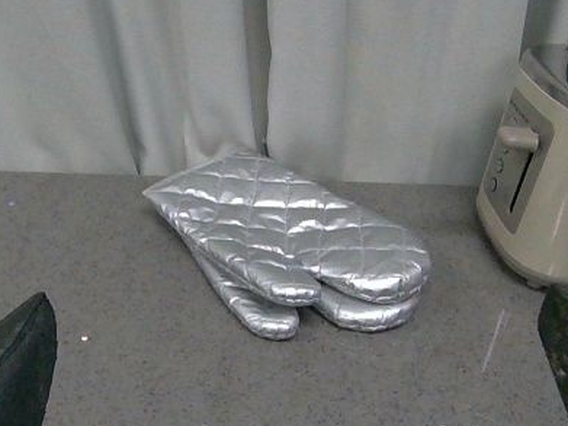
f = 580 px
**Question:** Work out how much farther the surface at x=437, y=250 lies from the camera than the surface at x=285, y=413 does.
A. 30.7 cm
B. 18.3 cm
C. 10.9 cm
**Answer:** B

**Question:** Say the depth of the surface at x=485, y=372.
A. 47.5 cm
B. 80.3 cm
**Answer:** A

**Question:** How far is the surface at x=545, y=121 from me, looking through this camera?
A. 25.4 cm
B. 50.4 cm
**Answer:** B

